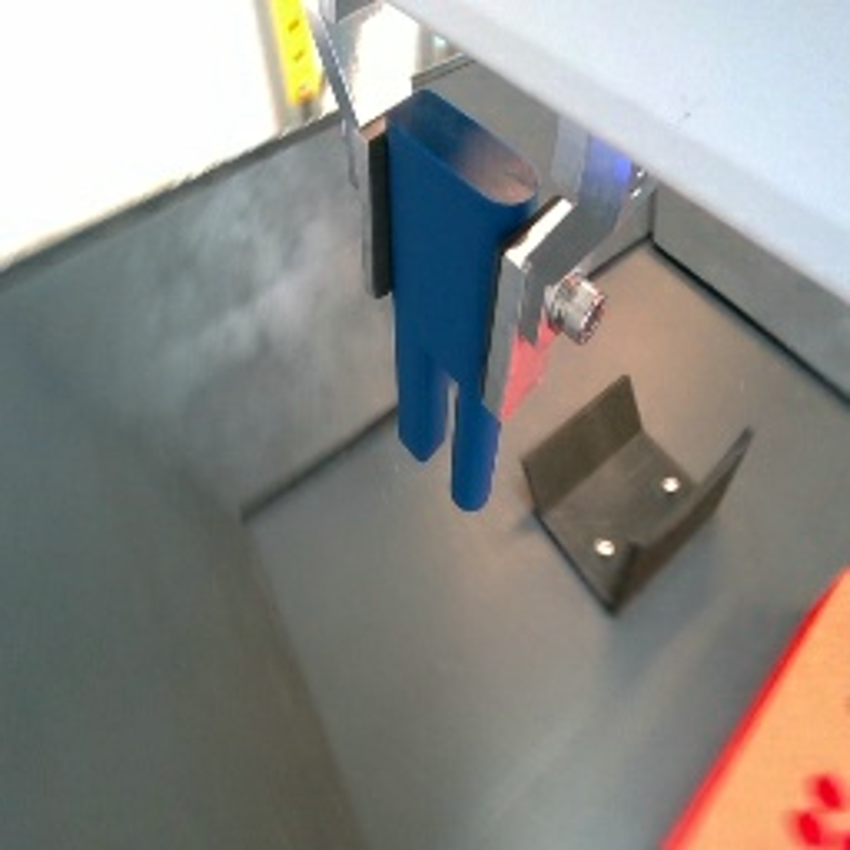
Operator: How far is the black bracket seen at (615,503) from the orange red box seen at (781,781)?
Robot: 17.7 centimeters
